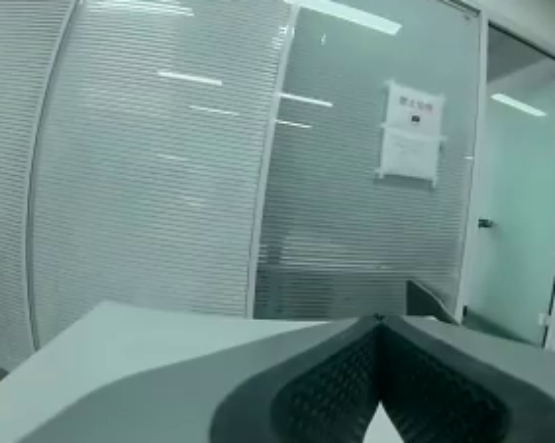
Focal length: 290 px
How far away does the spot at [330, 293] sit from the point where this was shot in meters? 1.49m
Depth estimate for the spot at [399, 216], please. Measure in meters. 1.46m
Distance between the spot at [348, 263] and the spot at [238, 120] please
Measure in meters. 0.87m
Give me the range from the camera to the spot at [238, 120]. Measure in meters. 1.36m
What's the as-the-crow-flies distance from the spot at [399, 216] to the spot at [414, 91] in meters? 0.70m
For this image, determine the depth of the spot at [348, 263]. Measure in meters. 1.47m
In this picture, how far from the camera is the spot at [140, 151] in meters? 1.37m
